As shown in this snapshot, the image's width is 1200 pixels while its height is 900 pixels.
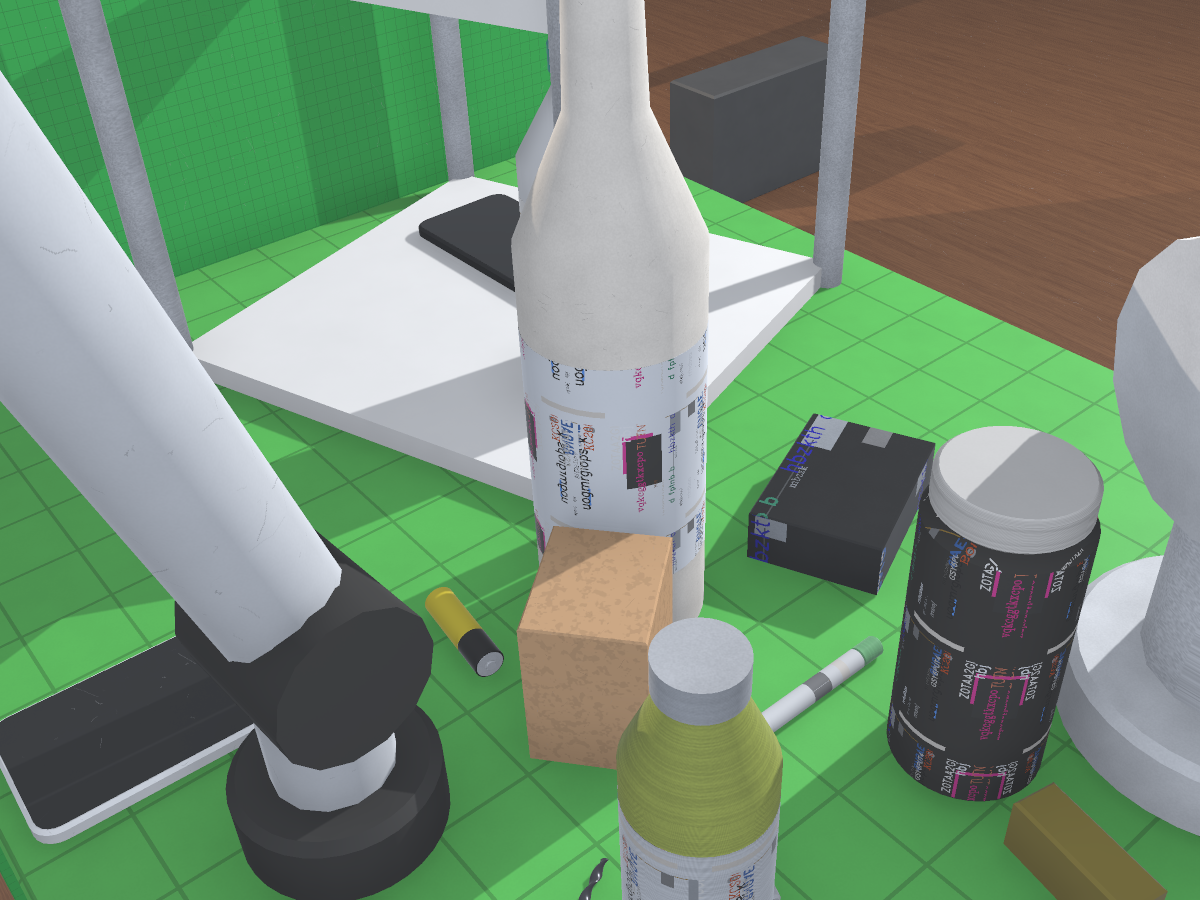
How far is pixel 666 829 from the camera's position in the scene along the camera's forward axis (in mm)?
370

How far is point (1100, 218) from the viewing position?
89.55 inches

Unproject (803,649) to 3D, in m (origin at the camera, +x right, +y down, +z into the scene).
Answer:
(0.091, 0.089, 0.560)

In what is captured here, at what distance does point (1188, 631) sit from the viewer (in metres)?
0.47

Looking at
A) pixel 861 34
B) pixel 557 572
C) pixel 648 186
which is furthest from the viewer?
pixel 861 34

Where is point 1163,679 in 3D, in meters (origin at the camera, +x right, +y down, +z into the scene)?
(0.219, 0.089, 0.489)

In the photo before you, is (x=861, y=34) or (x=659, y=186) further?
(x=861, y=34)

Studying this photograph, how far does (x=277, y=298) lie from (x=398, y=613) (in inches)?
17.36

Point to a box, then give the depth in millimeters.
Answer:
[841,502], 596 millimeters

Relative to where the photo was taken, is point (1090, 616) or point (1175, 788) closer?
point (1175, 788)

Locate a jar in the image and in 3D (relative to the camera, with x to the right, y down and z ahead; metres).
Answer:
[992,609], at (0.133, 0.054, 0.426)

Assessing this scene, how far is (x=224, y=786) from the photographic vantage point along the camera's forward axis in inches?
20.11

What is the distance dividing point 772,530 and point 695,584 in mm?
53

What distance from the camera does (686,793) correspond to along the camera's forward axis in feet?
1.19

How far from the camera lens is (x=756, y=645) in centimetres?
56.3

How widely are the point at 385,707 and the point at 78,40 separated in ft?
1.33

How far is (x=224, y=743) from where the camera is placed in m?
0.52

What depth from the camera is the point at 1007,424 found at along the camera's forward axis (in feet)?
2.27

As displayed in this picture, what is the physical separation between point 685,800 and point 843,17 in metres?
0.51
